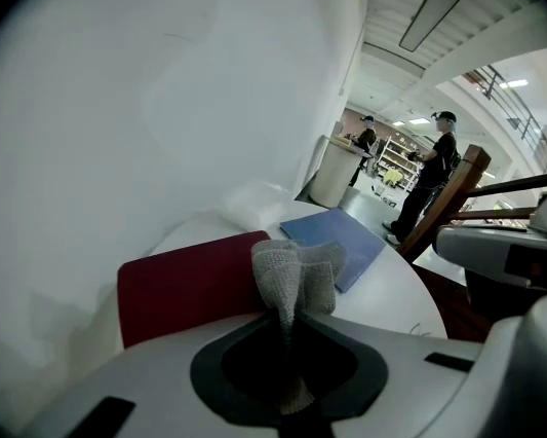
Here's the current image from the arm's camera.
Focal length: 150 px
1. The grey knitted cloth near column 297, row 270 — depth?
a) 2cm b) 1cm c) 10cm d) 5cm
c
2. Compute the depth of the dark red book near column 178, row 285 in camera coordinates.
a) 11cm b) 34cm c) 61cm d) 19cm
a
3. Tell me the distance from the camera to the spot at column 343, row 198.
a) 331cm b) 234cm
b
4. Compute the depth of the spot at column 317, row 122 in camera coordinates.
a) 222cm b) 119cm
b
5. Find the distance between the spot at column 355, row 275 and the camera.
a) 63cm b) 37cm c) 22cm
c
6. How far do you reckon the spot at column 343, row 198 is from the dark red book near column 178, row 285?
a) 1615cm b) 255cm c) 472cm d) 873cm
b
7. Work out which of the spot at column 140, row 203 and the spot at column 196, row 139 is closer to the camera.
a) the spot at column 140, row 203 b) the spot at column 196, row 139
a
